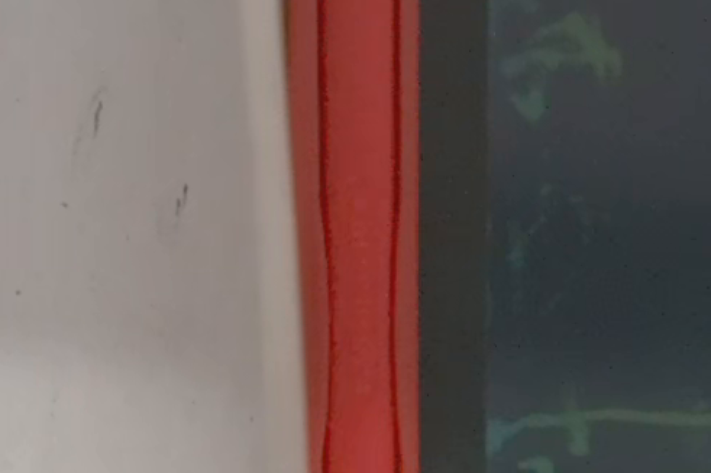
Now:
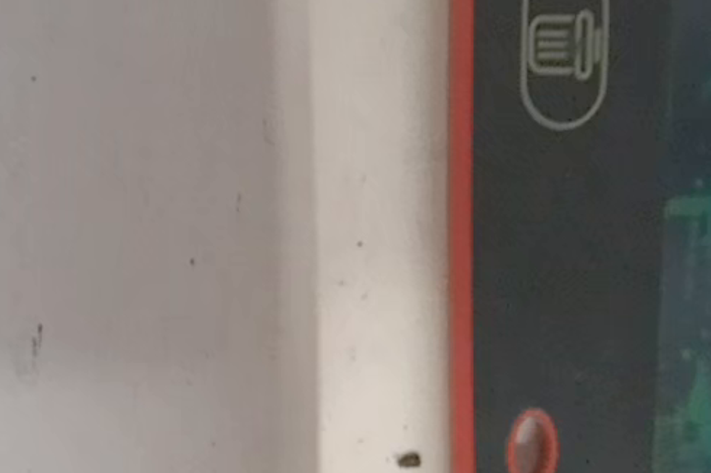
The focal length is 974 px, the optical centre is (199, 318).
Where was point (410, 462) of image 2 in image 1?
moved
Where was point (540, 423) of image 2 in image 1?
moved
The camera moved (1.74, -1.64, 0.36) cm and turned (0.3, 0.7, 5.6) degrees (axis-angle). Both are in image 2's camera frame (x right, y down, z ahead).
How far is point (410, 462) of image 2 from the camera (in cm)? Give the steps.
Match in image 1: it moved, so can't triangulate
Depth by eye: about 14.3 cm
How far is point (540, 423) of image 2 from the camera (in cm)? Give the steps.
Match in image 1: it moved, so can't triangulate
Depth by eye: about 13.3 cm
